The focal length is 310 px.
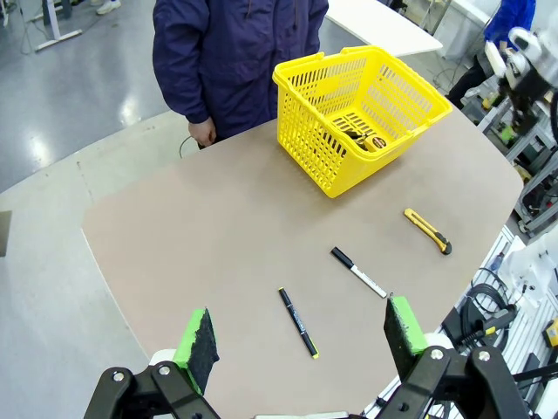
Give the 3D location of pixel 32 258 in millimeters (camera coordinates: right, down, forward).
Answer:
(-1309, 174, 1263)

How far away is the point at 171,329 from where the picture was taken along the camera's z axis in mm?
471

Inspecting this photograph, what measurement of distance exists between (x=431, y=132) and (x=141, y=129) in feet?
5.371

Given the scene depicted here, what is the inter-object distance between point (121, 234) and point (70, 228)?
1196 millimetres

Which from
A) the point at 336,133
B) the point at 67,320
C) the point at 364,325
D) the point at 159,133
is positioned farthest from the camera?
the point at 159,133

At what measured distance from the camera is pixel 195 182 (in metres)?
0.606

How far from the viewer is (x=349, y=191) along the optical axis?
2.224 ft

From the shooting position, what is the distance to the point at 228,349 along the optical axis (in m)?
0.477

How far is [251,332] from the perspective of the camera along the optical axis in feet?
1.635

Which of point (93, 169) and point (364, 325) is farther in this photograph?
point (93, 169)

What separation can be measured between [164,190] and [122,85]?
1869 millimetres

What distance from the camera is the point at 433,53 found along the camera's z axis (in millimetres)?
2956

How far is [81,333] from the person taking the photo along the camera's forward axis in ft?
3.884

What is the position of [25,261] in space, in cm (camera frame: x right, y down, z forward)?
(-135.2, 18.9, 124.5)

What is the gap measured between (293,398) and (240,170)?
1.467ft

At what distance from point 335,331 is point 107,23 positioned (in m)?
3.303

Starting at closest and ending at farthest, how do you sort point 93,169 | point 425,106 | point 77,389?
point 425,106 < point 77,389 < point 93,169

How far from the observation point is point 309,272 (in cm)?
57.0

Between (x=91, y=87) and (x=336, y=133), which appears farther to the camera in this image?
(x=91, y=87)

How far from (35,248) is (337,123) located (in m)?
1.583

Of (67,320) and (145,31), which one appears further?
(145,31)

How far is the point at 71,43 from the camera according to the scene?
205.1 cm

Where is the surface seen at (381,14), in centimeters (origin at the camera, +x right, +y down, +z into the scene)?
(48.3, -104.8, 127.3)
